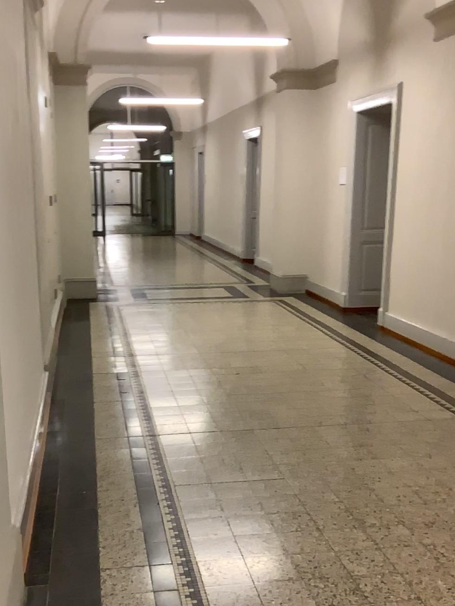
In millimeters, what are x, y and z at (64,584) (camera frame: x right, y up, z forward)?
(-637, -1102, 2820)

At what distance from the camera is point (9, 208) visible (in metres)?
3.10

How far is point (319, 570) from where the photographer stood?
297 centimetres

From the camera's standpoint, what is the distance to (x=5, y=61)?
9.77ft

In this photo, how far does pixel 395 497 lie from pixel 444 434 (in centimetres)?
106

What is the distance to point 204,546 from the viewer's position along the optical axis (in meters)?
3.16

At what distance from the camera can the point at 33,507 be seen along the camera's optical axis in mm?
3490

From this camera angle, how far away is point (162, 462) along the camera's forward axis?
4.10m

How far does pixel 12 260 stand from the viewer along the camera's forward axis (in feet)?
10.3

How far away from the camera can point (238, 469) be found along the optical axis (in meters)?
4.03

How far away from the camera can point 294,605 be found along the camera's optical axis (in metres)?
2.71

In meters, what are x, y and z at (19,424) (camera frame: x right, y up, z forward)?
(-0.86, -0.50, 3.00)

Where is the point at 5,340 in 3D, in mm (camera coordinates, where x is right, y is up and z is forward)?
(-853, -144, 2801)
